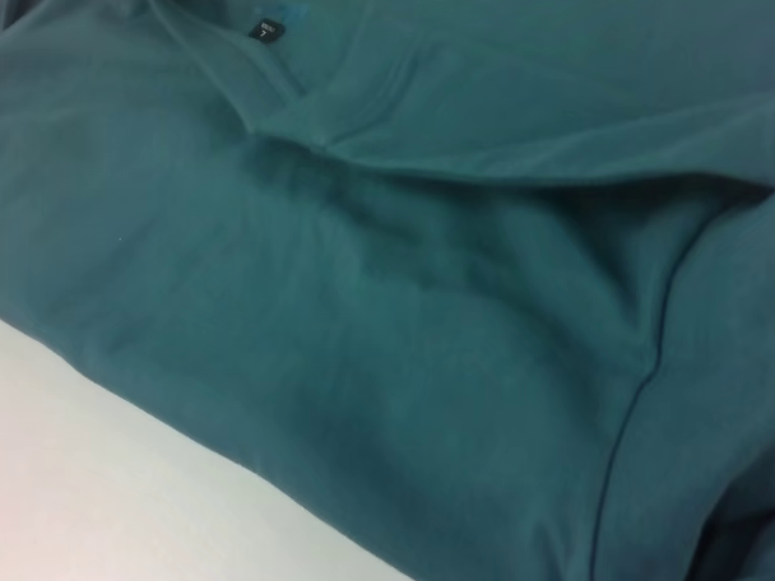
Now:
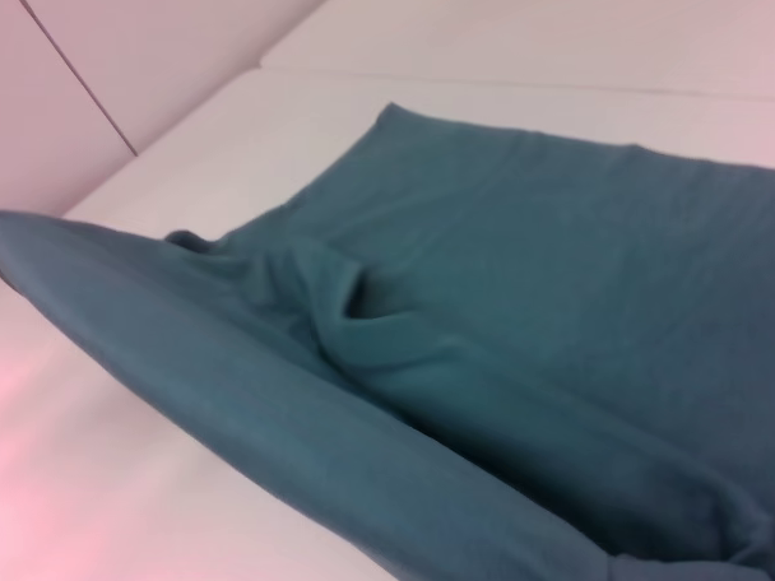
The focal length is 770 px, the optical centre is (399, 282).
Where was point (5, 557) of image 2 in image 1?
out of view
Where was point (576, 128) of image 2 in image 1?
out of view
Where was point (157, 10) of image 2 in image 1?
out of view
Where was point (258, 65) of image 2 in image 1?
out of view
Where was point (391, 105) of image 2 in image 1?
out of view
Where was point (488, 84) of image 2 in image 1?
out of view
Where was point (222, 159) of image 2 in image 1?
out of view
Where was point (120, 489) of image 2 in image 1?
out of view
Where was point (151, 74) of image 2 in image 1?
out of view
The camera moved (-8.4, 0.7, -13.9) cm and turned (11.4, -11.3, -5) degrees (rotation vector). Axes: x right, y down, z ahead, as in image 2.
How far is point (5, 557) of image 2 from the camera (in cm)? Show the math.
In image 1: out of view, so can't triangulate
Depth: about 51.5 cm
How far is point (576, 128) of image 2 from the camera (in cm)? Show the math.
In image 1: out of view, so can't triangulate
Depth: about 58.5 cm
